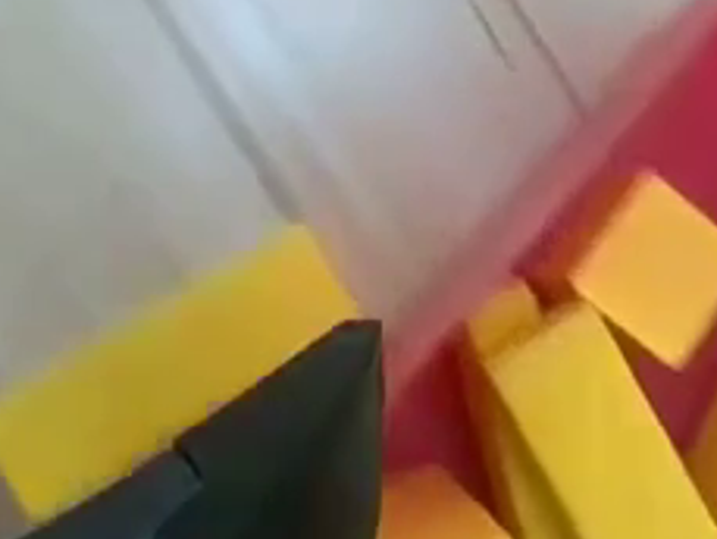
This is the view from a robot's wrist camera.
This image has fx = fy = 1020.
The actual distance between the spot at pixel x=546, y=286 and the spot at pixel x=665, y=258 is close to 25 mm.
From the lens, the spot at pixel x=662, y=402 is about 238 mm away.
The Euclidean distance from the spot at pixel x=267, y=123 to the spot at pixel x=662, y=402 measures 112 mm.
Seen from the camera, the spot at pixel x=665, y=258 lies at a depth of 205 mm.
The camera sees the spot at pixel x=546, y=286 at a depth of 210 mm.
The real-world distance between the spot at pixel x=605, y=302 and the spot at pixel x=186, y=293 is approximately 89 mm.
